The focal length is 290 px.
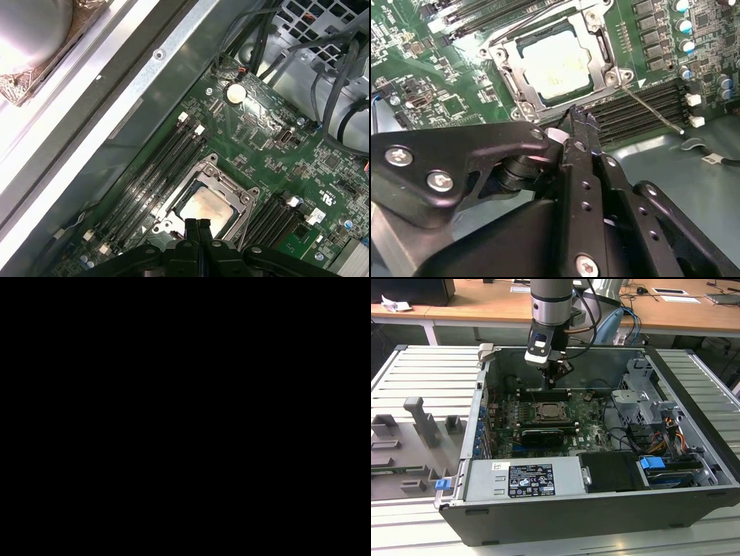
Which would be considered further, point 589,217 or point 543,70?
point 543,70

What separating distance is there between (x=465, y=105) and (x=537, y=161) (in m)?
0.146

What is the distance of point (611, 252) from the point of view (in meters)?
0.078

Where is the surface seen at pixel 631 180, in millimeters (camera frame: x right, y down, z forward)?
(59, 33, 226)

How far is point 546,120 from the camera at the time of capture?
0.240 metres

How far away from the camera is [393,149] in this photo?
0.241 feet

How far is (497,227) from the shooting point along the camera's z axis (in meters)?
0.070

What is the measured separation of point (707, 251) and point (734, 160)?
0.135 metres

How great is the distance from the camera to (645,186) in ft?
0.365

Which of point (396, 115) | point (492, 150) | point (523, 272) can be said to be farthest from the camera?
point (396, 115)

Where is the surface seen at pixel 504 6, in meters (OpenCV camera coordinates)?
(-0.034, -0.088, 0.194)

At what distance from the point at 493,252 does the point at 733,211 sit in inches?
6.45

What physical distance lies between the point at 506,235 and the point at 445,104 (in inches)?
7.55

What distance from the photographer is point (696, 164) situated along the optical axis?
21.3cm

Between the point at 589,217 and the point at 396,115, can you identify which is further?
the point at 396,115

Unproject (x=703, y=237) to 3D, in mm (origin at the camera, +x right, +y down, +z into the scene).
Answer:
(50, 34, 96)

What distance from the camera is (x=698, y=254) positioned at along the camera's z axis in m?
0.090

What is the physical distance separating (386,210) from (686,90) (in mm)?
207

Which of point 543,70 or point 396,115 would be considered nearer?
point 543,70

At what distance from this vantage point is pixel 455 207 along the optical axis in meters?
0.070

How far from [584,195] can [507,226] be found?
0.027 m

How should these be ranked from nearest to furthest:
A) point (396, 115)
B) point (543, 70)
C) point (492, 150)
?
point (492, 150), point (543, 70), point (396, 115)

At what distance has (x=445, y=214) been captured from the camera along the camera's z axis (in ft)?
0.225
